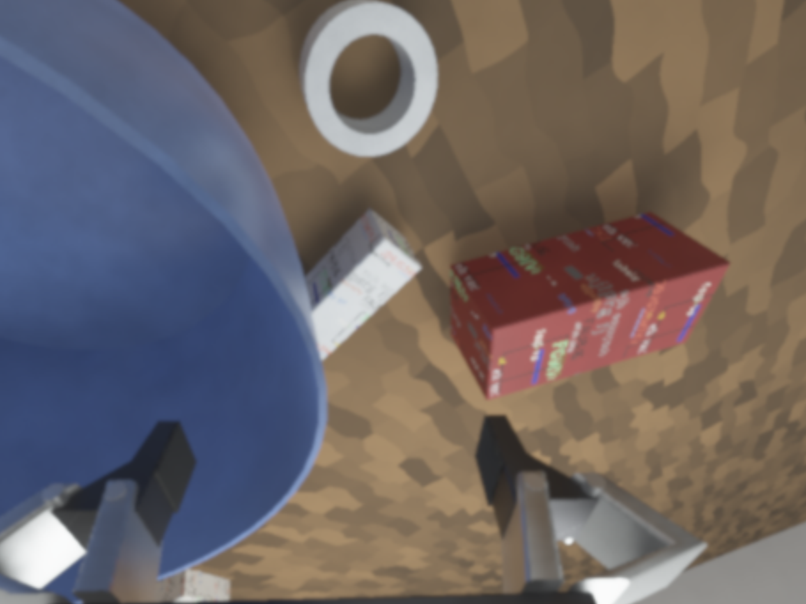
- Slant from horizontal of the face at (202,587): 90 deg
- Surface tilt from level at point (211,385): 81 deg
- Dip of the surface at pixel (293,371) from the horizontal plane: 87 deg
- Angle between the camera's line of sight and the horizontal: 47 deg
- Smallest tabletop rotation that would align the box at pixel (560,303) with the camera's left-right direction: 5 deg
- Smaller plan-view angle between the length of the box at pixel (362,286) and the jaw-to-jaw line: 45 deg
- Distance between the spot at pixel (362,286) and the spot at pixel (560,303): 4 in
